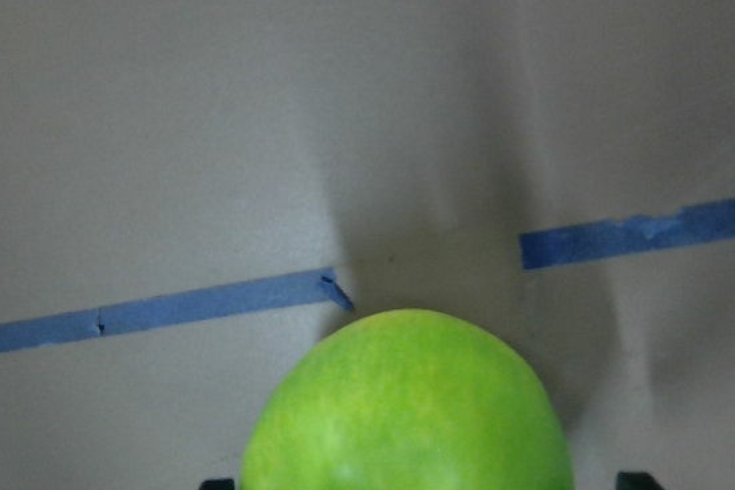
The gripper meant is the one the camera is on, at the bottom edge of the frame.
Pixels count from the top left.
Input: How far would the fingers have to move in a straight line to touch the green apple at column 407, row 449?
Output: 1.9 inches
